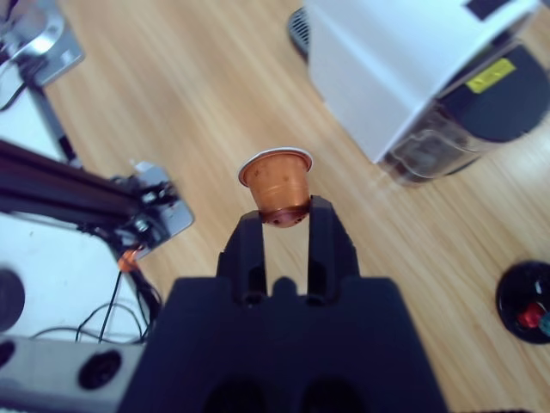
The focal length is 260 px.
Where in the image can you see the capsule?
[277, 181]

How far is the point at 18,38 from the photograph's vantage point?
40.0 centimetres

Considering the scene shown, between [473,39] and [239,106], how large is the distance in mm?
313

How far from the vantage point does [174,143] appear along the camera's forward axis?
40.4 centimetres

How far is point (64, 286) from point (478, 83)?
571 millimetres

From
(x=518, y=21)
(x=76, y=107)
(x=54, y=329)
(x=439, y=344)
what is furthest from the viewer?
(x=76, y=107)

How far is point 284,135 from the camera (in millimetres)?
395

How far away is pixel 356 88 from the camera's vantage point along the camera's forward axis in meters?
0.297

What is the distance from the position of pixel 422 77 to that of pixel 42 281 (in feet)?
1.851

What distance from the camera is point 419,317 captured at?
35.0 centimetres

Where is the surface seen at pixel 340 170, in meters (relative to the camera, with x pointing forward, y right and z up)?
(0.382, 0.088, 0.072)

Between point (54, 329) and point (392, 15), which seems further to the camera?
point (54, 329)

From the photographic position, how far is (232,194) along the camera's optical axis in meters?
0.388

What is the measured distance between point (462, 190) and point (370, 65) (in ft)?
0.772

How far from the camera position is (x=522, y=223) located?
356 mm

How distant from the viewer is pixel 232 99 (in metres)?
0.408

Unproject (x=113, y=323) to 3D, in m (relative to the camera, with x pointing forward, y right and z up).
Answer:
(0.373, -0.248, -0.155)

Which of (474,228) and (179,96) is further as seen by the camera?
(179,96)
